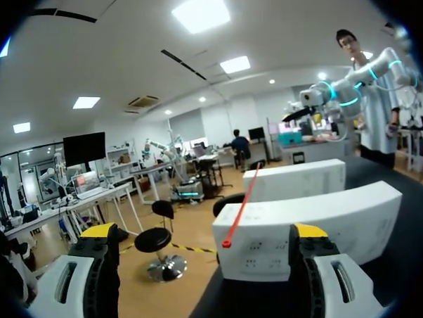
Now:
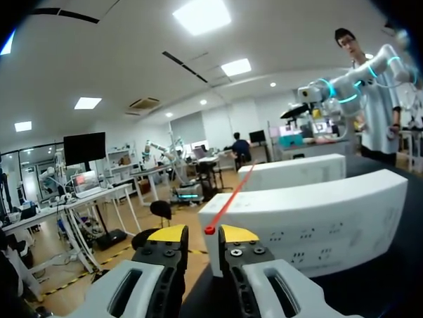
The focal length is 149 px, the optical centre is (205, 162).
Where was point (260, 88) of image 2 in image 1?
[259, 85]
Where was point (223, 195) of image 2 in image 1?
[232, 205]
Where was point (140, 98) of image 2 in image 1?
[138, 97]
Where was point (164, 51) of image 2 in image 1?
[163, 49]
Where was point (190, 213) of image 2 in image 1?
[190, 211]
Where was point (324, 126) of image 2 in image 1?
[324, 123]
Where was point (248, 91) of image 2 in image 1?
[247, 88]
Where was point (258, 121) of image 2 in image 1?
[257, 118]
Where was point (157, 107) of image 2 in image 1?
[155, 105]
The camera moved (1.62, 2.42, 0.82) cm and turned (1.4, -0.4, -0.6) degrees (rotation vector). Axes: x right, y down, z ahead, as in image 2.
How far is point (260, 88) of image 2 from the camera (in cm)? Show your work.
In image 1: (259, 85)
Lens distortion: too large to triangulate
Depth by eye: about 412.7 cm
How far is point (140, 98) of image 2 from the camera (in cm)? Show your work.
In image 1: (138, 97)
Lens distortion: too large to triangulate
Depth by eye: about 340.2 cm
